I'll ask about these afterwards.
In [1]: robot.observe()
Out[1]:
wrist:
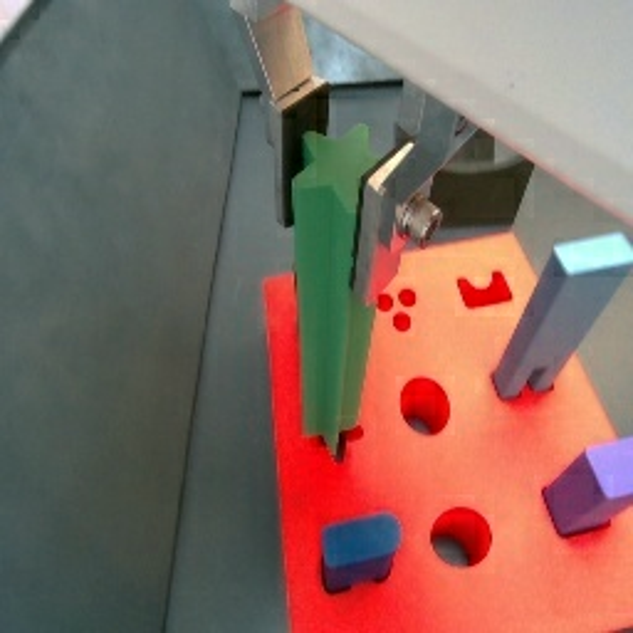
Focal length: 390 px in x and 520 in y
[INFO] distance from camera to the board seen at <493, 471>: 25.3 cm
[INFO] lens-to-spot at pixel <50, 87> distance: 32.8 cm
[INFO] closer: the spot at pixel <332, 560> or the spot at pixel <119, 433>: The spot at pixel <332, 560>
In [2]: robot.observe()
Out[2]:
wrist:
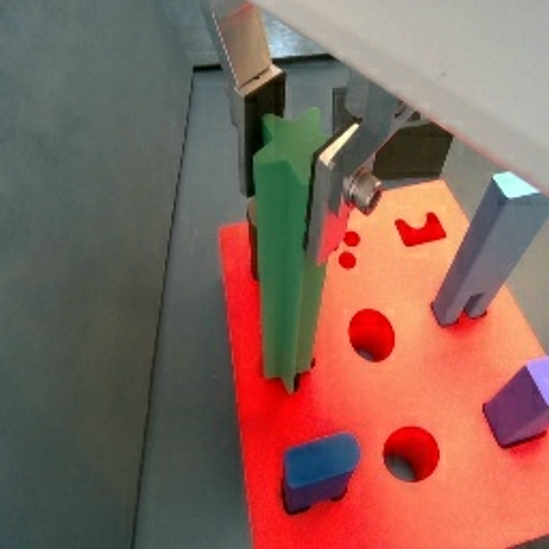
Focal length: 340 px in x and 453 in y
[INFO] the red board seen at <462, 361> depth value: 24.7 cm
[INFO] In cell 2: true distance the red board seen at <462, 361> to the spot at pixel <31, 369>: 30.7 cm
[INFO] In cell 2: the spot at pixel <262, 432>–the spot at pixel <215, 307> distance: 13.1 cm
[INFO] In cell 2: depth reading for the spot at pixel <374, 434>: 22.5 cm
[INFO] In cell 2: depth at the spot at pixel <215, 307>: 33.6 cm
